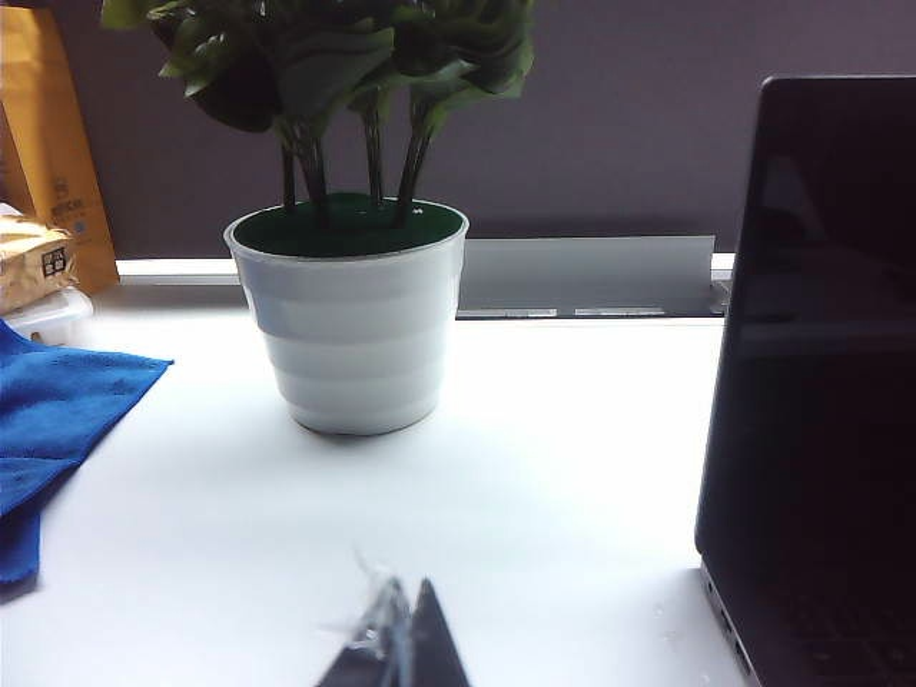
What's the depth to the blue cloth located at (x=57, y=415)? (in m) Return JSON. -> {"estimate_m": 0.442}
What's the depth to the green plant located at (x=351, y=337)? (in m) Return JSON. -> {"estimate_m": 0.391}
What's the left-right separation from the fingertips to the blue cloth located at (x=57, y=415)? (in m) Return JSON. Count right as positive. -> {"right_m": -0.273}
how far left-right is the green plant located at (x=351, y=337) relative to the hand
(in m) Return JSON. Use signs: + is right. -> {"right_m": -0.065}
